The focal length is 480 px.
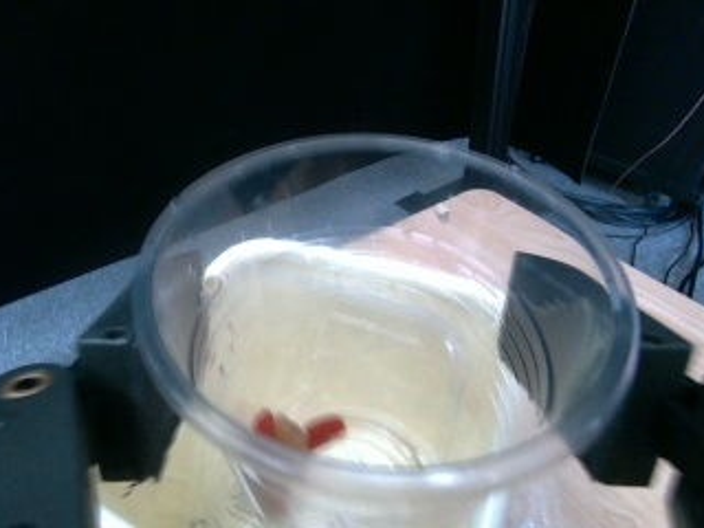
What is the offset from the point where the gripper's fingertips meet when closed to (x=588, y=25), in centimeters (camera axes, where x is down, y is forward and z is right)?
(-54.8, 101.8, 53.4)

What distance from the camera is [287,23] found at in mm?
1095

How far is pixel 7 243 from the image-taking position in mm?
1069

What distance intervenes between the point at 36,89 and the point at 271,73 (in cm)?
51.5

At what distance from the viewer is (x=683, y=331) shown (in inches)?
15.11

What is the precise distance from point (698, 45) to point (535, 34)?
0.338 metres

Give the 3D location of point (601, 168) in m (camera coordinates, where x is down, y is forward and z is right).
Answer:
(-0.255, 1.332, 0.659)

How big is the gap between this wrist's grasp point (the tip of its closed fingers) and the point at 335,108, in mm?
1244

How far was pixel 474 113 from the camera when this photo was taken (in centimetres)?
142.8

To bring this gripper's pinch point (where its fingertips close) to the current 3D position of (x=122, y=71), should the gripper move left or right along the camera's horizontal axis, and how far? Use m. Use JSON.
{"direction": "left", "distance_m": 0.491}

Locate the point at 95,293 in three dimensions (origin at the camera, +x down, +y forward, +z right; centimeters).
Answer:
(8.7, 133.2, -74.9)

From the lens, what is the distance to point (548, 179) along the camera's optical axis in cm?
155.6

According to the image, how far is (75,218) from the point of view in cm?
111.8

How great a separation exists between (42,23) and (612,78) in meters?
1.229

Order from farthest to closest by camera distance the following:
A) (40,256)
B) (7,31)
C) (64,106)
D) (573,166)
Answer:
(573,166) > (40,256) > (64,106) > (7,31)

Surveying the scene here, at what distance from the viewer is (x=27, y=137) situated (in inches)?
37.85

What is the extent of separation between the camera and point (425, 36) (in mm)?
1290

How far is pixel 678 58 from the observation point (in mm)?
1109

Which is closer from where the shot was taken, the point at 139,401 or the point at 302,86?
the point at 139,401

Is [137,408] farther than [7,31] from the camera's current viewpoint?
No

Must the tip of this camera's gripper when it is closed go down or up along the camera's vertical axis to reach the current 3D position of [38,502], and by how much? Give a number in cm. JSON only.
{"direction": "down", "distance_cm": 1.8}

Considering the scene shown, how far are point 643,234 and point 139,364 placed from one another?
1615 millimetres

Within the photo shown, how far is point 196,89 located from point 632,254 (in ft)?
4.001

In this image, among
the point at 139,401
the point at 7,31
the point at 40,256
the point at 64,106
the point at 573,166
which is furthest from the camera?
the point at 573,166

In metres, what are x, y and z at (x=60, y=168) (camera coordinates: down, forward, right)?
(-0.219, 1.029, -0.664)

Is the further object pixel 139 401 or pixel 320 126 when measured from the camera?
pixel 320 126

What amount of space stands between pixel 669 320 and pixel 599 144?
1036 mm
